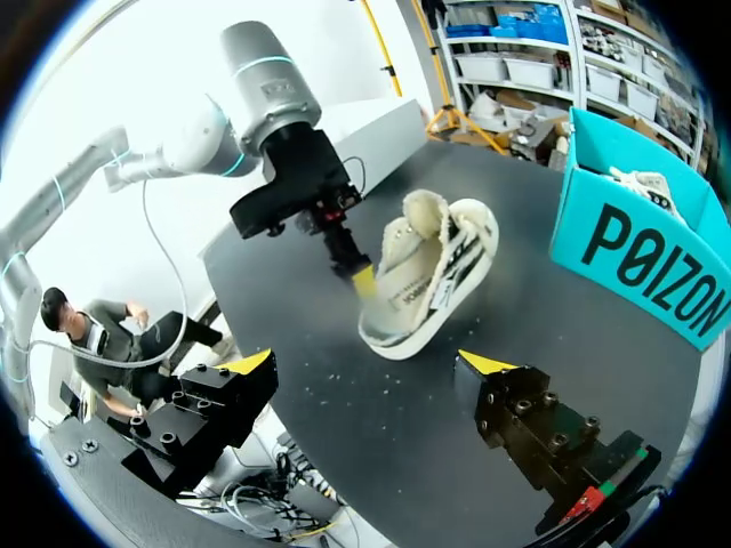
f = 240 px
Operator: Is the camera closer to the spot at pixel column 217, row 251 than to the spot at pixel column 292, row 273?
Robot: no
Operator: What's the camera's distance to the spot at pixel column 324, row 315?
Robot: 355 millimetres
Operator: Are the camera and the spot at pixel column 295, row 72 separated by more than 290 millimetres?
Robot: no
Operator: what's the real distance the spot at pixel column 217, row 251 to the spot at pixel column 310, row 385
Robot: 544 millimetres
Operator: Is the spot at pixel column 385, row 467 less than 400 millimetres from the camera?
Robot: yes
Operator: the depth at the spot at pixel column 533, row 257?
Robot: 291 millimetres
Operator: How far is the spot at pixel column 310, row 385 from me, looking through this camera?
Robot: 292 millimetres
